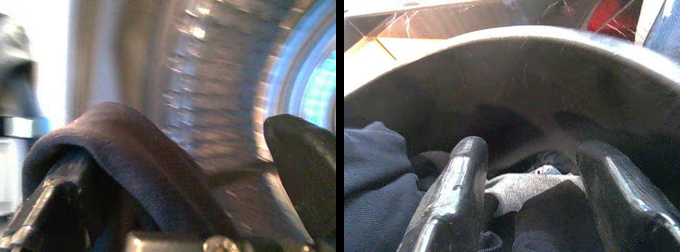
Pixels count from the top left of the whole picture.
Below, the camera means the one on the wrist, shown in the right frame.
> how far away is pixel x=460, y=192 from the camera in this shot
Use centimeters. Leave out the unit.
6.4
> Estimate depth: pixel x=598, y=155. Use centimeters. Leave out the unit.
8.0
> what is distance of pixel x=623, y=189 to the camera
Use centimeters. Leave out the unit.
6.2
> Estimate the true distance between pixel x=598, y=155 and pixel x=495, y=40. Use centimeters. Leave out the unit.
9.4
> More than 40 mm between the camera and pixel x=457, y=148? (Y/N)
Y.
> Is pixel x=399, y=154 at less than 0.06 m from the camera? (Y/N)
N.
